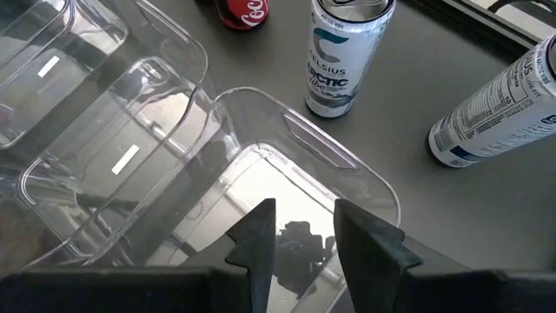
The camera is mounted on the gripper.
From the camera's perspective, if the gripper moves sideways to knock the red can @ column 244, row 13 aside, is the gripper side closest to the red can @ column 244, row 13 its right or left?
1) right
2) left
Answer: 2
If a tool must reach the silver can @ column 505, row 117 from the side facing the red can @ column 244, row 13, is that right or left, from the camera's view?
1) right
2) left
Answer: 2
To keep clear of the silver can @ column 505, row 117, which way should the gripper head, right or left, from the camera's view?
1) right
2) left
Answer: 2
